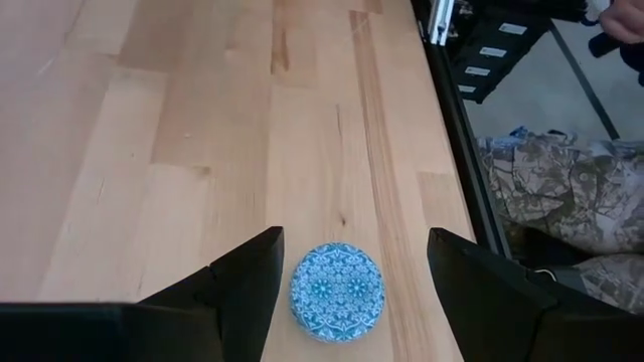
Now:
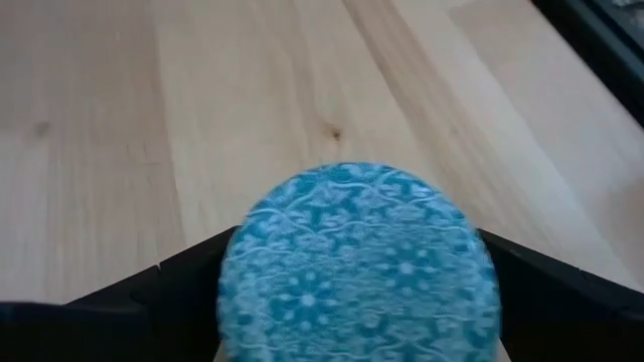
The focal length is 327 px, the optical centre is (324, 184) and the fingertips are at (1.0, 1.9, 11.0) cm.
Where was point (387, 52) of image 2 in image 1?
[380, 186]
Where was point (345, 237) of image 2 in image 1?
[339, 271]
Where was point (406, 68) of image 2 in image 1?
[385, 197]
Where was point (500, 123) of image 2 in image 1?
[419, 242]
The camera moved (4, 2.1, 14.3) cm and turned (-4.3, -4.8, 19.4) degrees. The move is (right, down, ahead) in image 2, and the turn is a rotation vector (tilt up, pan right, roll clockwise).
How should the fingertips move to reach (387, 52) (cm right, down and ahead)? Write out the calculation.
In image 1: (380, 186)
Lens distortion: small
Corrected for the turn = (380, 186) rotated by (4.3, 4.8, -19.4) degrees = (402, 138)
Parallax in y = 138 - 52 = 86 px
Pixels from centre = 138 - 184 = -46 px
Depth = (focal length * move down - pixels from centre * move ahead) / parallax = (327 * 2.1 - (-46) * 14.3) / 86 = (686.7 - (-657.8)) / 86 = 1344.5 / 86 = 15.6 cm
Right of the camera = (x - centre x) * depth / focal length = (387 - 324) * 15.6 / 327 = 3.0 cm
Down from the camera = (y - centre y) * depth / focal length = (52 - 184) * 15.6 / 327 = -6.3 cm
Offset = (right, down, depth) - fingertips = (3.0, -6.3, 15.6) - (1.0, 1.9, 11.0) = (2.0, -8.2, 4.6) cm
If I closed now, would that point be between the fingertips? no
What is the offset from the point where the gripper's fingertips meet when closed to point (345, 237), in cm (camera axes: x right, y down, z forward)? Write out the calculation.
In image 1: (339, 271)
Lens distortion: small
Corrected for the turn = (339, 271) rotated by (4.3, 4.8, -19.4) degrees = (390, 232)
Parallax in x = 390 - 345 = 45 px
Pixels from centre = 390 - 324 = 66 px
Depth = (focal length * move right - pixels from centre * move ahead) / parallax = (327 * 4 - 66 * 14.3) / 45 = (1308 - 943.8) / 45 = 364.2 / 45 = 8.1 cm
Right of the camera = (x - centre x) * depth / focal length = (345 - 324) * 8.1 / 327 = 0.5 cm
Down from the camera = (y - centre y) * depth / focal length = (237 - 184) * 8.1 / 327 = 1.3 cm
Offset = (right, down, depth) - fingertips = (0.5, 1.3, 8.1) - (1.0, 1.9, 11.0) = (-0.5, -0.6, -2.9) cm
If I closed now, would that point be between the fingertips? maybe
